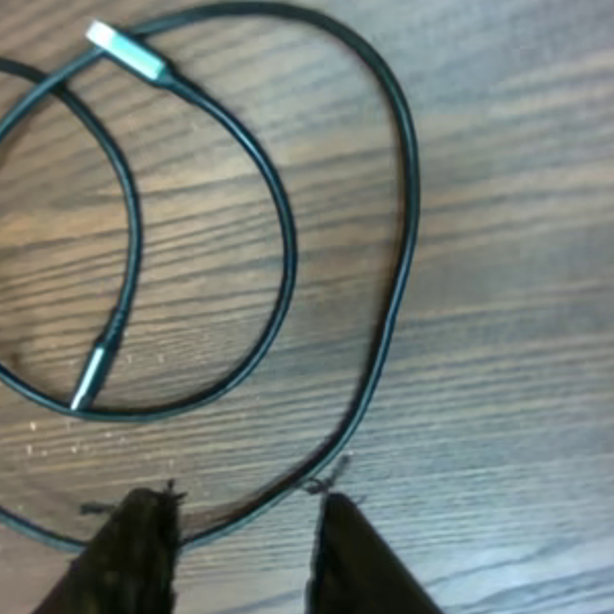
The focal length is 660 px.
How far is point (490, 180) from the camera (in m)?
0.22
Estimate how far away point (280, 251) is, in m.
0.24
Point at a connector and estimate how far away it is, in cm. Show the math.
Pixel: (129, 52)
Opposite edges: (90, 25), (170, 79)
Size in pixels = √((170 - 90)² + (79 - 25)²) = 97 px
Actual size ≈ 3.4 cm
Depth = focal length × actual size / size in pixels = 660 × 3.4 / 97 = 23.1 cm
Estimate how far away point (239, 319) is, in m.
0.25
